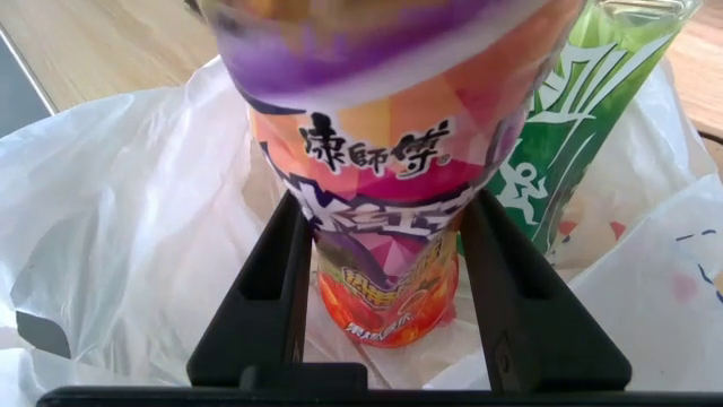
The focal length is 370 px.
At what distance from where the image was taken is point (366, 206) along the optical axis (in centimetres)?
7.8

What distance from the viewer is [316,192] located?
0.078m

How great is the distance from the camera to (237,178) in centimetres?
21.7

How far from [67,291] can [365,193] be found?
0.120 metres

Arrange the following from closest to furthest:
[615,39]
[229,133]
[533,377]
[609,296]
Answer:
[533,377], [615,39], [609,296], [229,133]

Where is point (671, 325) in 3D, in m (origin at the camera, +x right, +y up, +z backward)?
(0.110, -0.041, -0.129)

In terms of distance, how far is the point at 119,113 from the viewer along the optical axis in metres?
0.160

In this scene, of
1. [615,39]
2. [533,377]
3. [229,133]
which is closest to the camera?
[533,377]

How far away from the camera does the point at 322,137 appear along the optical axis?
64 mm

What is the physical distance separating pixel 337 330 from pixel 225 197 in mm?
94

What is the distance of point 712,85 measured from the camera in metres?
0.371

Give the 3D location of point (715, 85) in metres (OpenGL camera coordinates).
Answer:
(0.359, 0.123, -0.370)

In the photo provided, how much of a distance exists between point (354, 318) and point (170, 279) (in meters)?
0.081

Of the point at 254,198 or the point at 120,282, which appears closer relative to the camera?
the point at 120,282

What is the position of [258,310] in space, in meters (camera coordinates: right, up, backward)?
(-0.021, -0.022, -0.078)

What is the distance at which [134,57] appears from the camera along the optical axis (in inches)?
15.22

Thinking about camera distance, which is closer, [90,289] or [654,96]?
[90,289]

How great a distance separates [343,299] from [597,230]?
0.532 ft

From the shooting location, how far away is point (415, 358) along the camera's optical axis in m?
0.167

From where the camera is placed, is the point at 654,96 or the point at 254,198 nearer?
the point at 654,96

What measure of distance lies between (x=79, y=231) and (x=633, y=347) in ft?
0.669

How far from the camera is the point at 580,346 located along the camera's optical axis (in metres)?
0.070

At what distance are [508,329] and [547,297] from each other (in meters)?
0.011
